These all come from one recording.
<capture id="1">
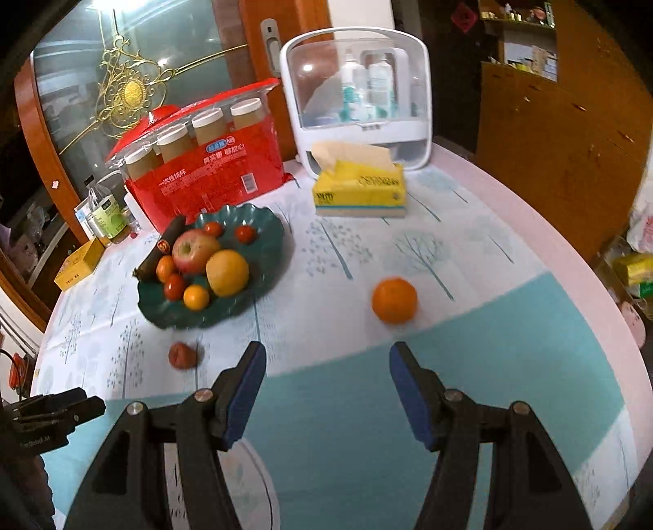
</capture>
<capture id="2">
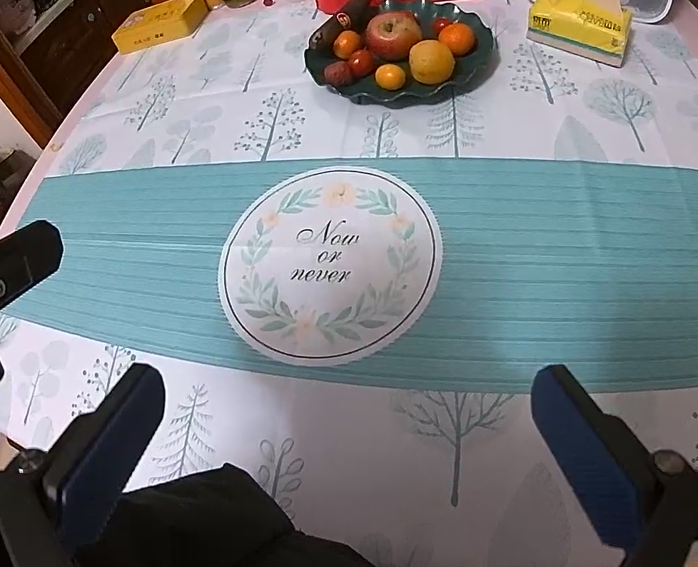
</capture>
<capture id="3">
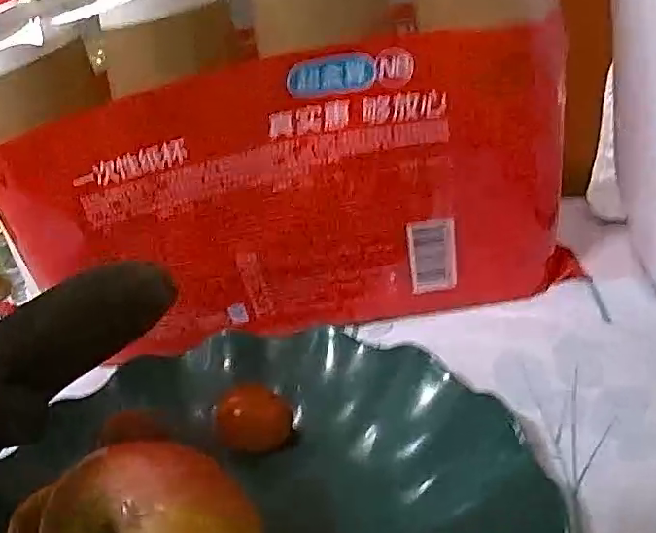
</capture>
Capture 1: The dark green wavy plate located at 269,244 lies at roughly 13 inches from the camera.
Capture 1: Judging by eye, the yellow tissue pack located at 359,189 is 13 inches from the camera.
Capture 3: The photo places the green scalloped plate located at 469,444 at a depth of 8 inches.
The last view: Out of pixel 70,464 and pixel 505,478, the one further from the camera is pixel 70,464.
